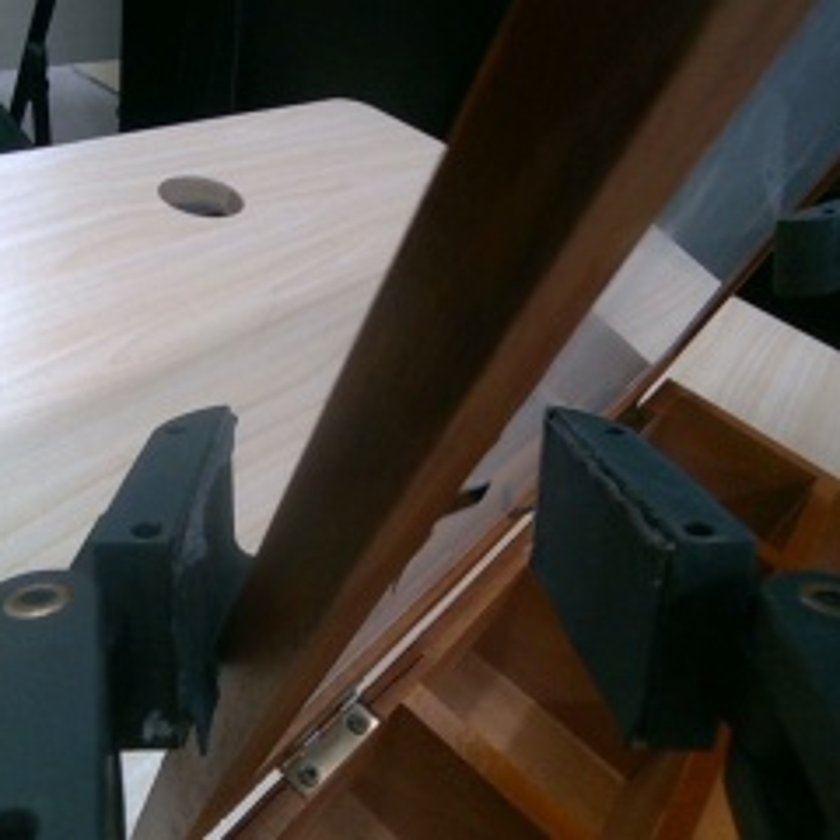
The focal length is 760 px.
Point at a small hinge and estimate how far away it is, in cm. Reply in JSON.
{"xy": [330, 747], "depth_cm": 16.1}
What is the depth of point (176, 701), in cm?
7.6
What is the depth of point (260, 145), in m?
0.51
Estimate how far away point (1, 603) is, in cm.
6.8
